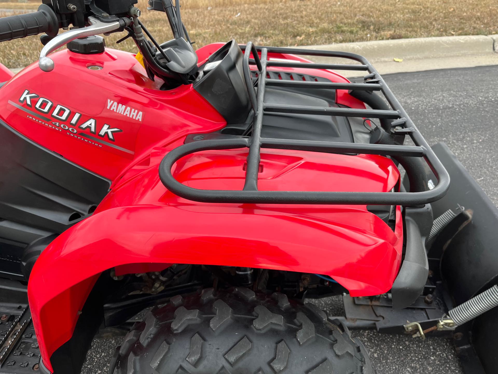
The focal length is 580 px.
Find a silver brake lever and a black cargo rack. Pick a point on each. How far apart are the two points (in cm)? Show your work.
Silver brake lever: pixel (73, 36), depth ≈ 98.9 cm
Black cargo rack: pixel (309, 145), depth ≈ 101.0 cm
Difference in the image plane ≈ 44.5 cm
Depth difference = 101.0 − 98.9 = 2.1 cm
Straight-line distance = √(difference in the image plane² + depth difference²) = √(44.5² + 2.1²) = 44.5 cm
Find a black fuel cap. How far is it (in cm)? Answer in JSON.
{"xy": [87, 45], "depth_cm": 122.2}
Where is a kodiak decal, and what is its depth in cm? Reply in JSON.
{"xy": [68, 117], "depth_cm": 117.1}
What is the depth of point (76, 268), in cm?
98.1
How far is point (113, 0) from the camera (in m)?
1.094
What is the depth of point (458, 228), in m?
1.361
